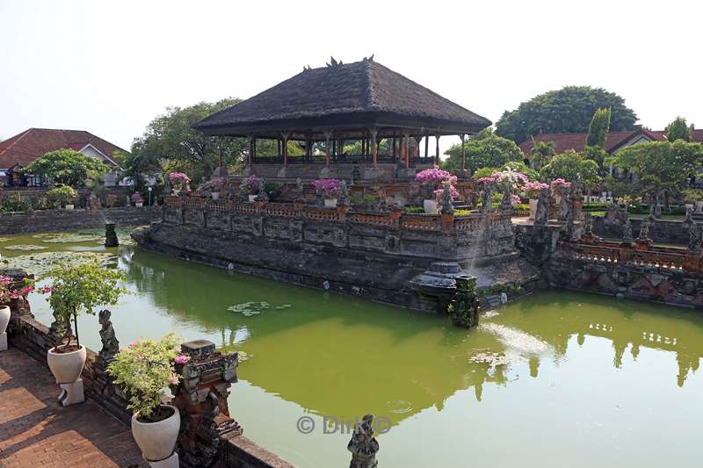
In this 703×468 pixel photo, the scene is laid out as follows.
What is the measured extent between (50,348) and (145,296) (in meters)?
9.15

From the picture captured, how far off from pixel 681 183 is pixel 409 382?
2826 cm

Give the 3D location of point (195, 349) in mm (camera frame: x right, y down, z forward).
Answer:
(-1893, 1408, 6113)

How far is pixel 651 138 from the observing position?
44.5 meters

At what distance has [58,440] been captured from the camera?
21.8 ft

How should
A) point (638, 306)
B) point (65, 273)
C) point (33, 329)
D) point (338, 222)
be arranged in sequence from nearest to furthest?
point (65, 273) < point (33, 329) < point (638, 306) < point (338, 222)

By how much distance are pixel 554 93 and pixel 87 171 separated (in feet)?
174

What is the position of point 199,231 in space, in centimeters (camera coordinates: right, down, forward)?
(-754, -13, 2492)

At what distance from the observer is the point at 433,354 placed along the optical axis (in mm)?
11930

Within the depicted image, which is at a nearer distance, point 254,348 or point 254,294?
point 254,348

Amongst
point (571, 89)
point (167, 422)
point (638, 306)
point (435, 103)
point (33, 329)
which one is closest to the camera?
point (167, 422)

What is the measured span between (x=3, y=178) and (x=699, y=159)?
5062 centimetres

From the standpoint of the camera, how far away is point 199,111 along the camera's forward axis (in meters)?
37.8

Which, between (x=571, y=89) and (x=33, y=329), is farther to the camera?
(x=571, y=89)

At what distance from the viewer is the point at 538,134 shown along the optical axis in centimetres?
5925

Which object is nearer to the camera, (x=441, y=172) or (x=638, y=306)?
(x=638, y=306)

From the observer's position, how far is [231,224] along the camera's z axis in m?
23.1

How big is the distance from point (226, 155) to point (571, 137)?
33487mm

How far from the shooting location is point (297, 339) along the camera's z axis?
12914 millimetres

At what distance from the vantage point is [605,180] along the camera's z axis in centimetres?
3456

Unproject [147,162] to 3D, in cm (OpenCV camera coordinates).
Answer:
(-1559, -550, 3844)

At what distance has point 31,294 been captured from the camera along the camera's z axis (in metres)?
17.5

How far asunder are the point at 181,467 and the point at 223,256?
16.1 m
